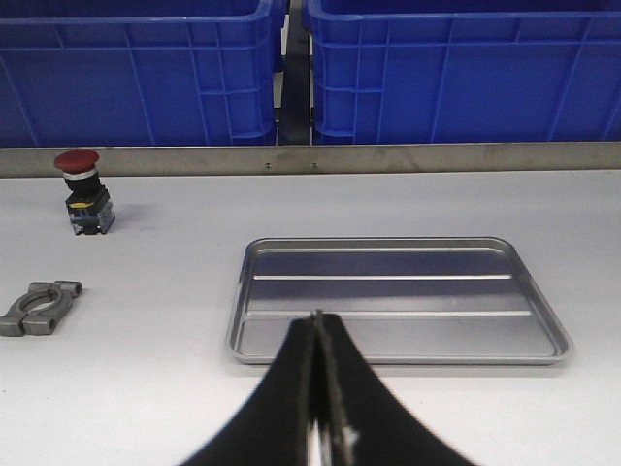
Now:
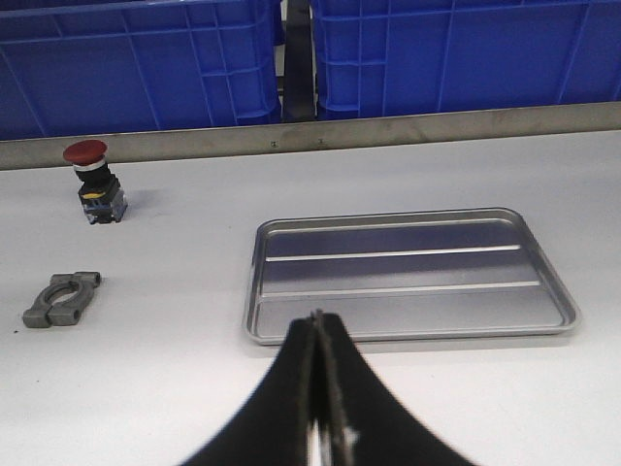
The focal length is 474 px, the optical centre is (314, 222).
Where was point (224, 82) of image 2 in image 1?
[222, 101]
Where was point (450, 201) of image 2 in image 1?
[442, 229]
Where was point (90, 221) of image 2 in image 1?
[76, 232]
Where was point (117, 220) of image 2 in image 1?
[104, 232]
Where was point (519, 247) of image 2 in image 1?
[511, 276]
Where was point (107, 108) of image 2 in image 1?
[102, 121]
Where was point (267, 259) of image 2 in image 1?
[254, 277]
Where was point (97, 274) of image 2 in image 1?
[78, 284]
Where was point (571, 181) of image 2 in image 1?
[562, 215]
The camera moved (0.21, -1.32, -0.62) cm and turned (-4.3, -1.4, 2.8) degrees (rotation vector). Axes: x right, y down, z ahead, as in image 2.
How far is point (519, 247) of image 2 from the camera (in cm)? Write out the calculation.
Same point in image 1: (511, 276)
Lens distortion: small
Corrected for the turn = (511, 276) rotated by (4.3, 1.4, -2.8) degrees = (525, 231)
Parallax in y = 231 - 247 = -16 px
Pixels from centre = 231 - 222 = 9 px
Depth = (focal length · move down - pixels from centre · move ahead) / parallax = (474 · (-1.32) - 9 · (-0.62)) / (-16) = (-625.68 - (-5.58)) / (-16) = -620.1 / (-16) = 38.8 cm
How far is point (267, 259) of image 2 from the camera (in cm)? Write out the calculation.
Same point in image 1: (254, 277)
Lens distortion: small
Corrected for the turn = (254, 277) rotated by (4.3, 1.4, -2.8) degrees = (268, 244)
Parallax in y = 244 - 259 = -15 px
Pixels from centre = 244 - 222 = 22 px
Depth = (focal length · move down - pixels from centre · move ahead) / parallax = (474 · (-1.32) - 22 · (-0.62)) / (-15) = (-625.68 - (-13.64)) / (-15) = -612.04 / (-15) = 40.8 cm
